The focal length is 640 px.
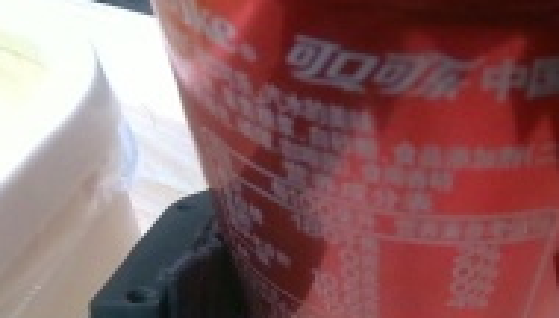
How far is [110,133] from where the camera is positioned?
142mm

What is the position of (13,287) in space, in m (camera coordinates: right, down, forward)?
(-0.050, 0.025, 0.128)

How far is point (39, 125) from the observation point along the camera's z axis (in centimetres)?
12.5

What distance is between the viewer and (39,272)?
0.440ft

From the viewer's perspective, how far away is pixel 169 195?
1.030 ft

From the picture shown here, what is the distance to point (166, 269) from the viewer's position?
7.7 centimetres

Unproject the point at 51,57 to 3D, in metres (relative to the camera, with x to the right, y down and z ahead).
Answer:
(-0.048, -0.021, 0.143)

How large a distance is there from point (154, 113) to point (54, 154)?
233mm

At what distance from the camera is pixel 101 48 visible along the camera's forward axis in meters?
0.403

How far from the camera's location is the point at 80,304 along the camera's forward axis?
150mm

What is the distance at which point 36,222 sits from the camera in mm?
127

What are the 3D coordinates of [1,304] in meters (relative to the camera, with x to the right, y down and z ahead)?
(-0.052, 0.027, 0.126)

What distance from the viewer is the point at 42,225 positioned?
0.128 metres
